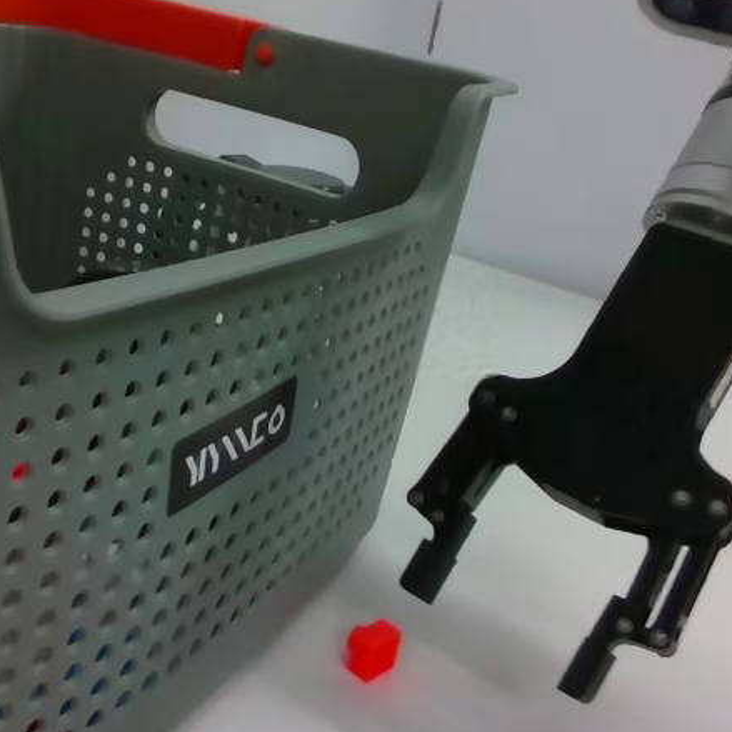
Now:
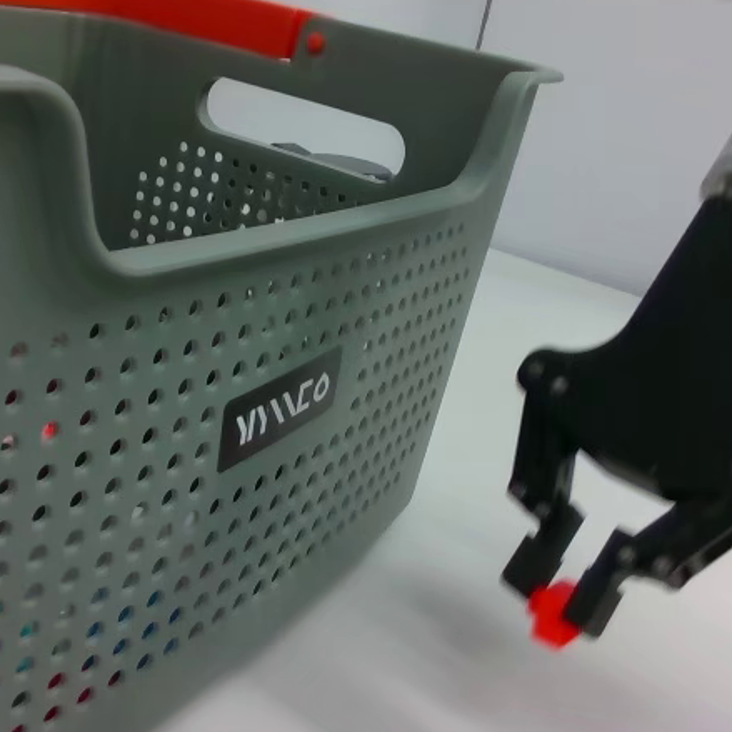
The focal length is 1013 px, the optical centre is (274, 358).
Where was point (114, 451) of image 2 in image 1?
[51, 503]
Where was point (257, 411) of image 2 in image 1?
[208, 449]
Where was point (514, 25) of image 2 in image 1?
[467, 30]
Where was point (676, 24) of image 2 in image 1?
[628, 26]
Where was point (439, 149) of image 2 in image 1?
[393, 162]
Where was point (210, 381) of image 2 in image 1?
[156, 422]
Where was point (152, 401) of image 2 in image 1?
[92, 447]
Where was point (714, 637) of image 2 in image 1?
[685, 656]
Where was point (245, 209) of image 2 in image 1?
[197, 224]
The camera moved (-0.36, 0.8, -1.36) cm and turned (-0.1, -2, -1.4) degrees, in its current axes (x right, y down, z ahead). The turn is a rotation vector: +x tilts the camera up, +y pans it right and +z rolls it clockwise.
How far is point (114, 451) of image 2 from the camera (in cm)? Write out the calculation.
In image 1: (51, 503)
Lens distortion: small
Without the rotation = (51, 503) rotated by (0.1, 2, 1.4) degrees = (84, 495)
Shift in y = 495 - 451 = 44 px
Pixels from centre = 495 - 358 = 137 px
Depth = (focal length * move down - pixels from centre * move ahead) / shift = (1013 * 0.8 - 137 * (-1.36)) / 44 = (810.4 - (-186.32)) / 44 = 996.72 / 44 = 22.7 cm
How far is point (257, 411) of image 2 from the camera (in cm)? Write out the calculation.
In image 1: (208, 449)
Lens distortion: small
Without the rotation = (208, 449) rotated by (0.1, 2, 1.4) degrees = (241, 446)
Shift in y = 446 - 411 = 35 px
Pixels from centre = 446 - 358 = 88 px
Depth = (focal length * move down - pixels from centre * move ahead) / shift = (1013 * 0.8 - 88 * (-1.36)) / 35 = (810.4 - (-119.68)) / 35 = 930.08 / 35 = 26.6 cm
